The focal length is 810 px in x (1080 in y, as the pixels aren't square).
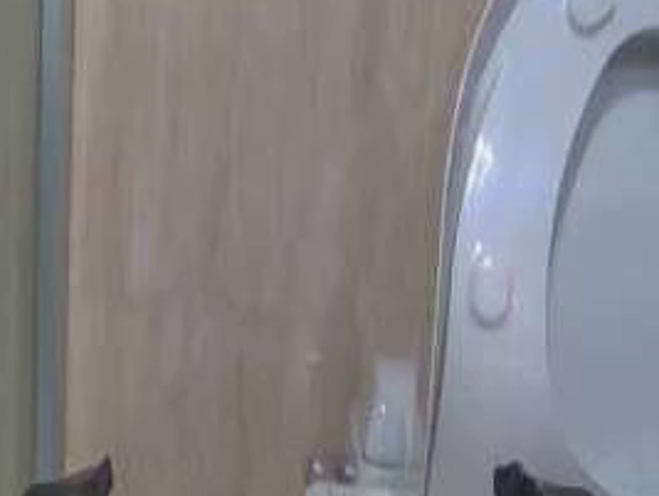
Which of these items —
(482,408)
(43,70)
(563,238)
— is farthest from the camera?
(43,70)

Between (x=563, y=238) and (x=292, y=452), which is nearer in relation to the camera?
(x=563, y=238)

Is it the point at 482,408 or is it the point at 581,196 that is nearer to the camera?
the point at 482,408

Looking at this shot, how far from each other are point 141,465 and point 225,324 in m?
0.17

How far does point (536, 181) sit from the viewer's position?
679 mm

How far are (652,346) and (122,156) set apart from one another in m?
0.62

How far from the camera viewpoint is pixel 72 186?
979 millimetres

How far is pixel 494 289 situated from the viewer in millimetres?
660

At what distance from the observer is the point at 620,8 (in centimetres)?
70.2

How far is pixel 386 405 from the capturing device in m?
0.87

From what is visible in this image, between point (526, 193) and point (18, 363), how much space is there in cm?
60.9

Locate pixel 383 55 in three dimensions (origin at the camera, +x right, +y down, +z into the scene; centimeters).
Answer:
(6.3, -17.6, 98.0)

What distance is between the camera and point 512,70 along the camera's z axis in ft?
2.28

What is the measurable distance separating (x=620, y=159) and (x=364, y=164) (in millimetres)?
343

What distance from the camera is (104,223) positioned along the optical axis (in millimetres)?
985

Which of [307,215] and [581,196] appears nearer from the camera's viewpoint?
[581,196]

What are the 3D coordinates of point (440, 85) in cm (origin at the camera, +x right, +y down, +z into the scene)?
(13.2, -14.9, 98.7)

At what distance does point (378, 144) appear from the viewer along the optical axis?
99.4 cm

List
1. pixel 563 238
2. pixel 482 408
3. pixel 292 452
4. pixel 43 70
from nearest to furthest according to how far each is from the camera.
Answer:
1. pixel 482 408
2. pixel 563 238
3. pixel 43 70
4. pixel 292 452

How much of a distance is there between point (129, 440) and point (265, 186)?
0.30 meters

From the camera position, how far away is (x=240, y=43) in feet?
3.18

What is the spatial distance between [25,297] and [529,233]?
1.940 ft

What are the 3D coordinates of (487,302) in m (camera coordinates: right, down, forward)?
(0.126, 0.033, 0.658)
